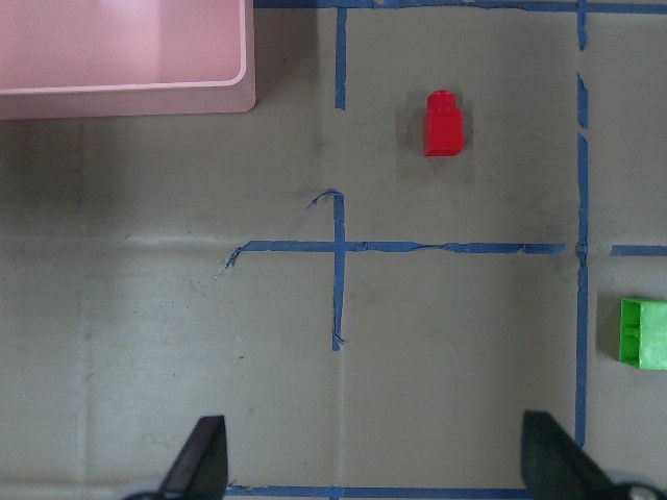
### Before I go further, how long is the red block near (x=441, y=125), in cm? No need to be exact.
approx. 6 cm

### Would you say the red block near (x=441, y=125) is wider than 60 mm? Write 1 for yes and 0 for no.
0

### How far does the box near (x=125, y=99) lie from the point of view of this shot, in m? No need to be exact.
approx. 0.40 m

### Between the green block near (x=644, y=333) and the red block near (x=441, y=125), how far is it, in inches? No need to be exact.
approx. 10 in

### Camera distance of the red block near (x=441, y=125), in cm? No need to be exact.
approx. 44 cm

